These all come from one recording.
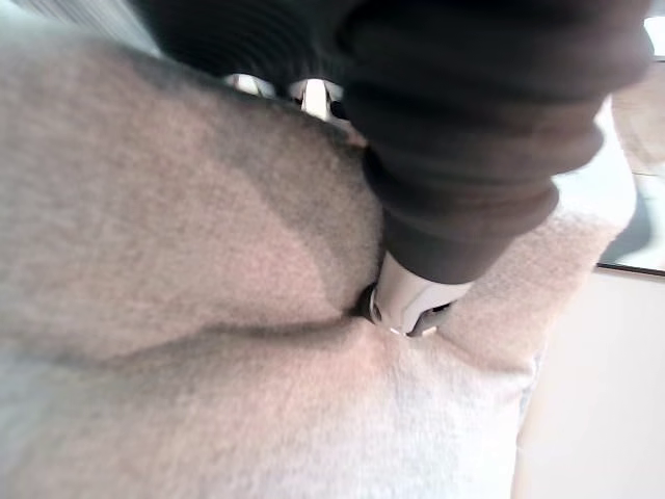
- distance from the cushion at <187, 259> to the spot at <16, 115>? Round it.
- approx. 5 cm
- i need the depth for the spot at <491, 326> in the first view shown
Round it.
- approx. 11 cm
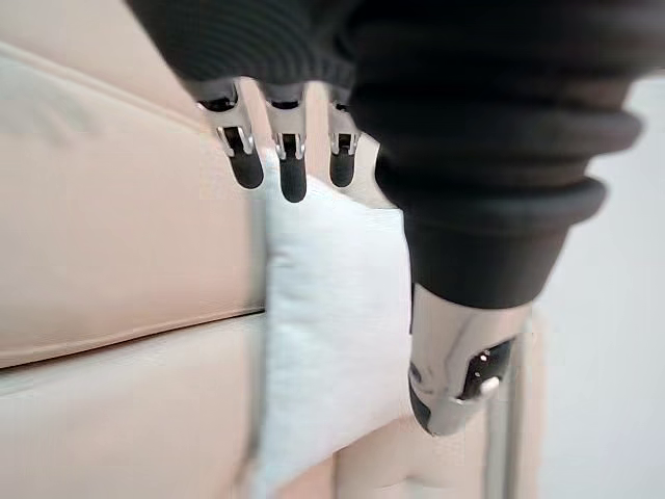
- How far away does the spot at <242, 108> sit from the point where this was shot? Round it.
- approx. 12 cm
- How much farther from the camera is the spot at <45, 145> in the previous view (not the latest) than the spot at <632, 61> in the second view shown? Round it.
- 4 cm
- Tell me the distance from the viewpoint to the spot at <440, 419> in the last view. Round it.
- approx. 9 cm
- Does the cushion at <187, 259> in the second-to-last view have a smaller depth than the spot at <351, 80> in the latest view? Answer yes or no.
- no
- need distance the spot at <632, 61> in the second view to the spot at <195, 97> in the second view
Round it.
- approx. 11 cm
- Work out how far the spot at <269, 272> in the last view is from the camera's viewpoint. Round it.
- approx. 38 cm
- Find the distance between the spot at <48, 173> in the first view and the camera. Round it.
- approx. 9 cm
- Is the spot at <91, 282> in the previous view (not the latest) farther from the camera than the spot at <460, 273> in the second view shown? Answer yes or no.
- yes
